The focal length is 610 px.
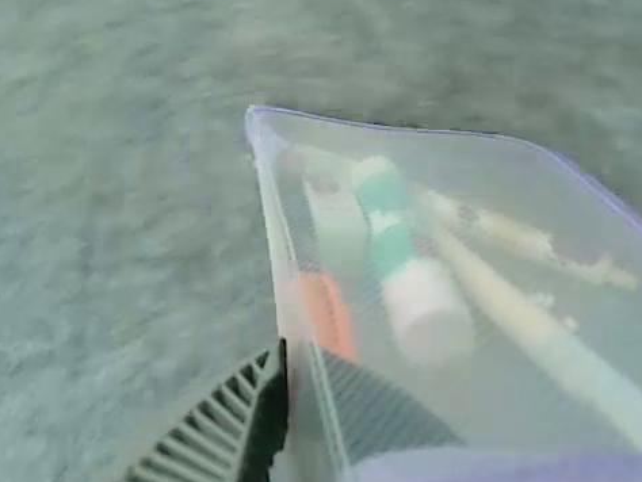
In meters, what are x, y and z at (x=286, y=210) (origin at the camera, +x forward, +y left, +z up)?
(0.179, 0.010, 0.009)

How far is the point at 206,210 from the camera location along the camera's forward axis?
24.1cm

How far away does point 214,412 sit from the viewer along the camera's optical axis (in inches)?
3.30

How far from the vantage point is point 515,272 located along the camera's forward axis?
182 millimetres

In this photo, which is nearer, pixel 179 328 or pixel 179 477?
pixel 179 477

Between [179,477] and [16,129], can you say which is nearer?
[179,477]

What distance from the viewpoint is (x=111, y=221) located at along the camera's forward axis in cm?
23.5

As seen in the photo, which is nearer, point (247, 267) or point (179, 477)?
point (179, 477)

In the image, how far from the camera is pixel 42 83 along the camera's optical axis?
9.43 inches

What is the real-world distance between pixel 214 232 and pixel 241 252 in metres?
0.013

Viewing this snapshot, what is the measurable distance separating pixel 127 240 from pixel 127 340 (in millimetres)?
38

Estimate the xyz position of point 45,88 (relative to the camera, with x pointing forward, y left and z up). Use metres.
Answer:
(0.239, 0.105, 0.058)

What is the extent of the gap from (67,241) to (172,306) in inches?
1.80

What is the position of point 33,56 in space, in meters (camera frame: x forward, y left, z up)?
(0.241, 0.110, 0.071)

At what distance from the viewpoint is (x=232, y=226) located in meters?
0.243

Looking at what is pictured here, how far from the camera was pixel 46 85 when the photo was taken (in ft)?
0.785

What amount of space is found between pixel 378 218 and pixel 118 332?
116 millimetres

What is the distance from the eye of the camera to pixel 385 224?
0.179 meters

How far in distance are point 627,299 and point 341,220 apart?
0.089m

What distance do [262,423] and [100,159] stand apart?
0.178 metres

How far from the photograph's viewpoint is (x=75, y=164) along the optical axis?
0.236 metres
